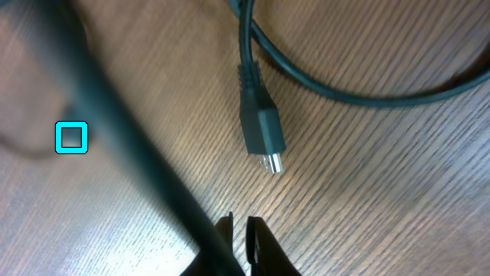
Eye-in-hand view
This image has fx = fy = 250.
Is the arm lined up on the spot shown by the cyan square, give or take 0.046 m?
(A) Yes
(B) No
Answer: B
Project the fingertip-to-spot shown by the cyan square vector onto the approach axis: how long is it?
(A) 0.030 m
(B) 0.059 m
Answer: B
